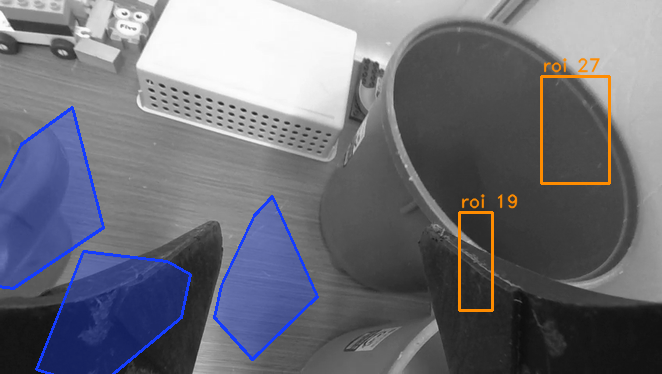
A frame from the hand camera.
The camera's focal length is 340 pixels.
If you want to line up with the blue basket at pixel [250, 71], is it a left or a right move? Left.
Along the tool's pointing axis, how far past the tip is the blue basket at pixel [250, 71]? Roughly 32.2 cm.
